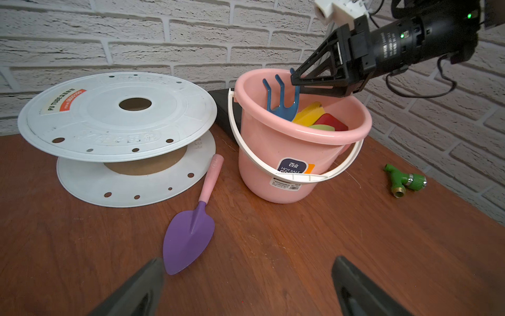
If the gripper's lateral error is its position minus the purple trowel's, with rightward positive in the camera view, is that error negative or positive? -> positive
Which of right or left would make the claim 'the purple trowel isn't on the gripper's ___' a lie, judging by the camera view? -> left
